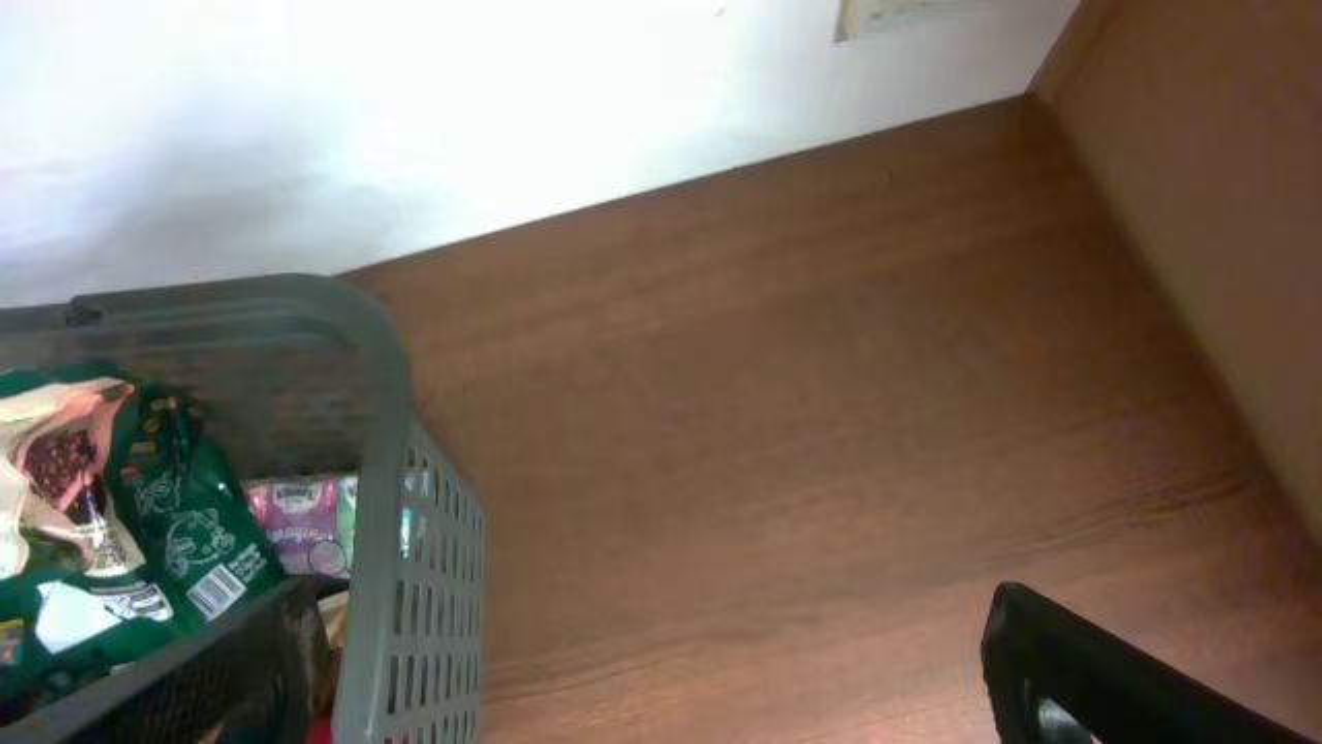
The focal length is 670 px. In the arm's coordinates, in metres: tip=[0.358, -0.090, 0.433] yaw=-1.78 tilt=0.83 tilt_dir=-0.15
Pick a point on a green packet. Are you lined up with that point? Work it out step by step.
Green packet: pixel (135, 550)
Spot straight below the gripper: (696, 646)
Offset right in the picture ≈ -0.310 m
Offset up in the picture ≈ 0.045 m
Picture right, in the arm's axes = (cos(yaw), sin(yaw)) = (cos(-1.78), sin(-1.78)) = (-0.208, -0.978)
Picture up, in the arm's axes = (-sin(yaw), cos(yaw)) = (0.978, -0.208)
Move = offset right × picture right + offset up × picture up = -0.310 × (-0.208, -0.978) + 0.045 × (0.978, -0.208) = (0.108, 0.294) m
New position = tip + move = (0.358, -0.090) + (0.108, 0.294) = (0.466, 0.204) m
Distance to move = √(0.108² + 0.294²) = 0.313 m
Lined up (within 0.02 m)? 0.313 ≥ 0.02, so no
